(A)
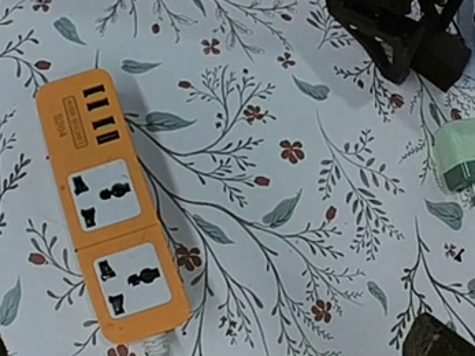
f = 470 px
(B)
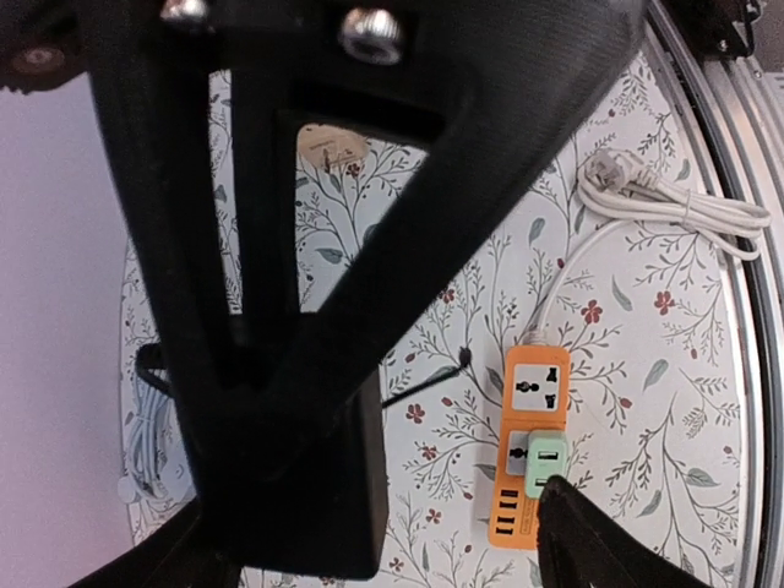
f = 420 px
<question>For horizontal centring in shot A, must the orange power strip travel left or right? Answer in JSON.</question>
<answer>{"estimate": "right"}</answer>
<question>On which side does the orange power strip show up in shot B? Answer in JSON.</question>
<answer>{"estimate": "right"}</answer>
